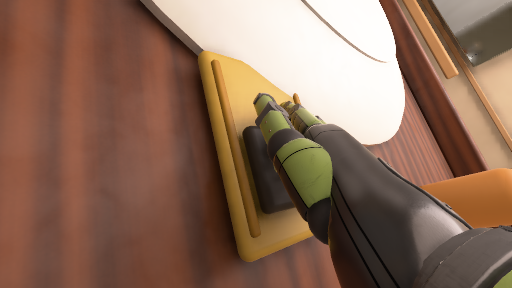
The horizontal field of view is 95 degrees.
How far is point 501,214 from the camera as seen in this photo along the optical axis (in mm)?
307

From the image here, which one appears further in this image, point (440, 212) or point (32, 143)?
point (32, 143)

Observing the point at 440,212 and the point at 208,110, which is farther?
the point at 208,110

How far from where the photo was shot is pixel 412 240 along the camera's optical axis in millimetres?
64

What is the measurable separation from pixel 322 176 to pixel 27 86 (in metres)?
0.174

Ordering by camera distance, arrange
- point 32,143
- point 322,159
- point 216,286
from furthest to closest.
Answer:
point 216,286
point 32,143
point 322,159

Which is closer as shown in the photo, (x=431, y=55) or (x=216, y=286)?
(x=216, y=286)

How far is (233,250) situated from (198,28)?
0.195 metres

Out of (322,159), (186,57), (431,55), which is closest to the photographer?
(322,159)

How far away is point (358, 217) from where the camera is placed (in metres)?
0.077

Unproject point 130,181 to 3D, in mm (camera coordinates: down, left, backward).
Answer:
(24, 82, -153)

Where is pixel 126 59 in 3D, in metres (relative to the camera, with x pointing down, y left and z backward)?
(-0.066, 0.102, -0.184)

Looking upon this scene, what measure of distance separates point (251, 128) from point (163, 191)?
0.262 feet

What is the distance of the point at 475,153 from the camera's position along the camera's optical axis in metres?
0.652

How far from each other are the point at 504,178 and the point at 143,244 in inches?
16.94

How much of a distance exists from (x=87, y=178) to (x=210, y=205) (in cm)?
8.2

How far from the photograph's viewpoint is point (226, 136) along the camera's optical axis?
7.24 inches

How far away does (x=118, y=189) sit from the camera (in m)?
0.147

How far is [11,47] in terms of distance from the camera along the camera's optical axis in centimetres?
14.1

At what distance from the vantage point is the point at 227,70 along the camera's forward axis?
214 millimetres

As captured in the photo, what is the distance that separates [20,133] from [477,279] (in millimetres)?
195

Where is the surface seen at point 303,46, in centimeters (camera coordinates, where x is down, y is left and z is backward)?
(-11.8, -5.7, -28.3)

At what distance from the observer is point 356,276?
0.070 m
